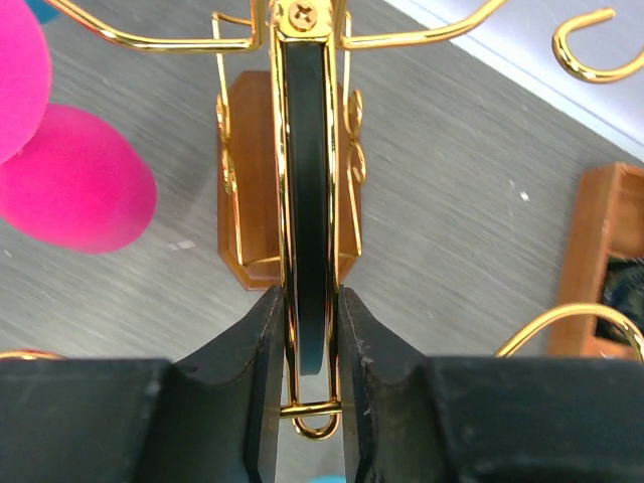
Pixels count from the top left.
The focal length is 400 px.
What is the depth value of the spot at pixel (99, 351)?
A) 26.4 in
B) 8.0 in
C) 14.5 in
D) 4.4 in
C) 14.5 in
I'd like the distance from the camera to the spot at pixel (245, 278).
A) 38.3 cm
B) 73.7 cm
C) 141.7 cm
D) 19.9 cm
A) 38.3 cm
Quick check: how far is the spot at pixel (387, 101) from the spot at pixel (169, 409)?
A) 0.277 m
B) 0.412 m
B) 0.412 m
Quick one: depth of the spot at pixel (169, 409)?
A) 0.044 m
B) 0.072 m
A) 0.044 m
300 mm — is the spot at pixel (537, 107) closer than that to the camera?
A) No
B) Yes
A) No
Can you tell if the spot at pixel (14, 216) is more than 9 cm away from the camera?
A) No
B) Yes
B) Yes
